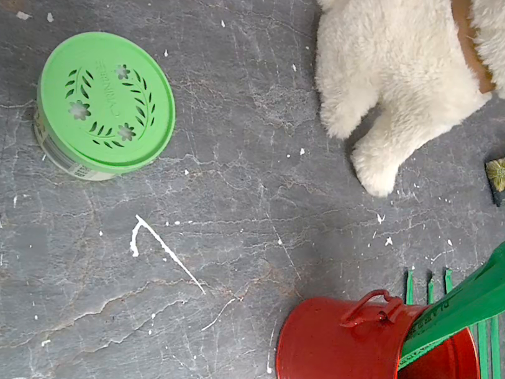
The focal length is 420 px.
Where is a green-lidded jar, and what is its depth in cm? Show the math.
Location: (105, 106)
Endpoints: (36, 105), (174, 105)
Apparent size = 174 - 36 = 138 px
Physical size ≈ 6.8 cm
Distance = focal length · physical size / apparent size = 420 · 6.8 / 138 = 20.7 cm
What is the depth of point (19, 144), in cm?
23.2
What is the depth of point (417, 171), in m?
0.46
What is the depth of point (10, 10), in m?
0.23
